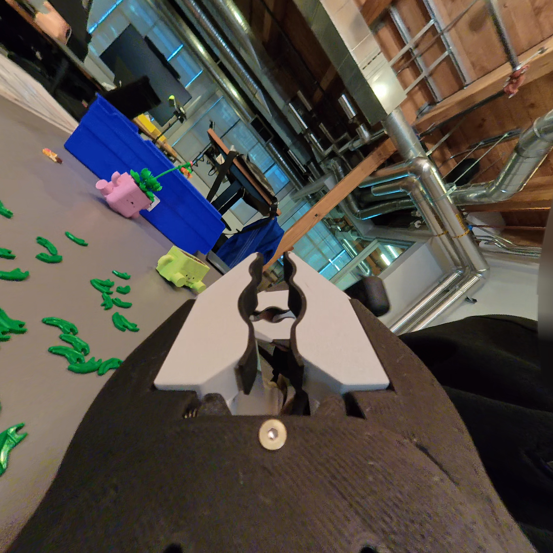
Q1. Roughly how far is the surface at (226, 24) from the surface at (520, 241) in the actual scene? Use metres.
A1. Looks like 5.45 m.

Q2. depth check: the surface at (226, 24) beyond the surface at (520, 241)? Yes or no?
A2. Yes.

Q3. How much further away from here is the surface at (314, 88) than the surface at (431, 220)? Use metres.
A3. Close to 1.12 m.

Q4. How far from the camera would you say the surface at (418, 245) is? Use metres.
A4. I'd estimate 3.21 m.

